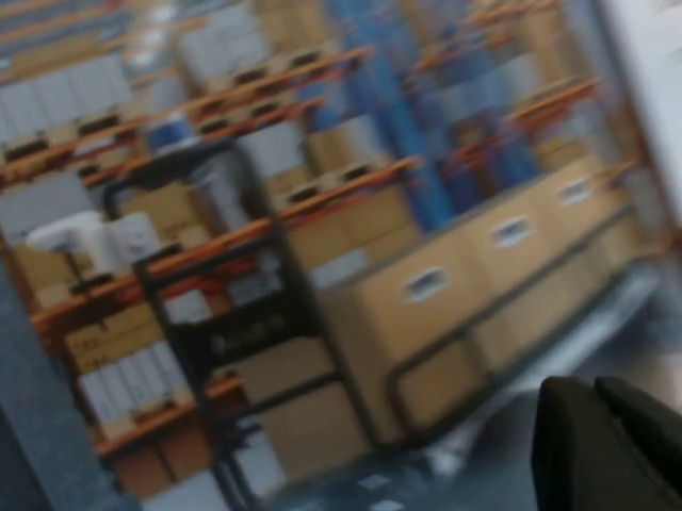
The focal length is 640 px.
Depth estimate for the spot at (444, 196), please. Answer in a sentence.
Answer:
The estimated depth of the spot at (444, 196) from the camera is 142 millimeters.
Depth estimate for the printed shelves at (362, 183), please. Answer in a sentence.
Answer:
The estimated depth of the printed shelves at (362, 183) from the camera is 133 millimeters.
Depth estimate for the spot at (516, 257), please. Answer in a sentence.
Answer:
The estimated depth of the spot at (516, 257) from the camera is 145 millimeters.
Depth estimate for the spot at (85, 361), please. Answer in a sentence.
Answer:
The estimated depth of the spot at (85, 361) from the camera is 110 millimeters.
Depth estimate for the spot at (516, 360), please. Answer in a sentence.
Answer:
The estimated depth of the spot at (516, 360) from the camera is 140 millimeters.
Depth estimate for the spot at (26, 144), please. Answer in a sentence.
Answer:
The estimated depth of the spot at (26, 144) from the camera is 114 millimeters.
